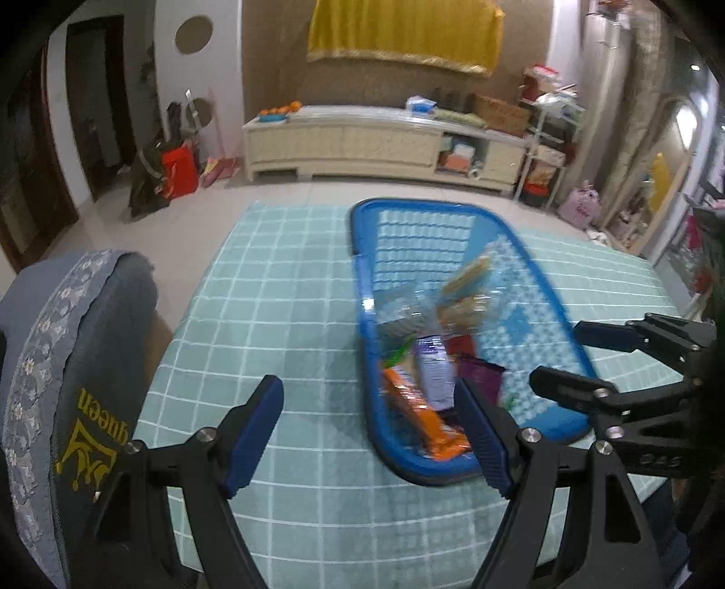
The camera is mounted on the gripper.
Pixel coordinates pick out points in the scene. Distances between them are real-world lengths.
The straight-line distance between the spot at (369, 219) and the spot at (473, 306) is 0.134 metres.
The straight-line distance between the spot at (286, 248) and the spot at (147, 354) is 0.384 metres.
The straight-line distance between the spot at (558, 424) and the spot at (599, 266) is 0.531 metres.
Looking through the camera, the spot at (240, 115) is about 1.370 metres away.
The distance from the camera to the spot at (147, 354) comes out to 0.439 metres.
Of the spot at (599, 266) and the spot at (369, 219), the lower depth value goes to the spot at (369, 219).
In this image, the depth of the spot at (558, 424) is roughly 0.159 metres.
